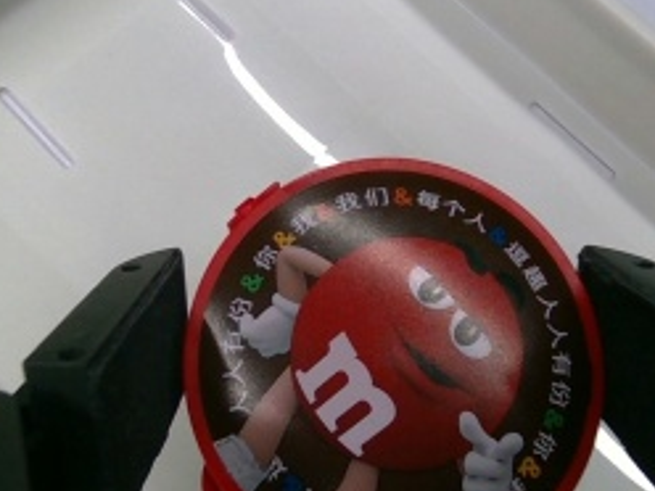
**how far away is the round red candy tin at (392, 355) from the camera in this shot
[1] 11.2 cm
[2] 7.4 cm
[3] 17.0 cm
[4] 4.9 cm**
2

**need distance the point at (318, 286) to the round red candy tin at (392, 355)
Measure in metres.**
0.013 m

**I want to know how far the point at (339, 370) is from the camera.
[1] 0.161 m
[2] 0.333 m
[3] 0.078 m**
3

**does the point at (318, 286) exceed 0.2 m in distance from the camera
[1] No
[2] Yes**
1

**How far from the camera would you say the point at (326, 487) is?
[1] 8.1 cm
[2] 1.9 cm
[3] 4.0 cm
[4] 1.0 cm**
1

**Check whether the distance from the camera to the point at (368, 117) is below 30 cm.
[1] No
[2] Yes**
2

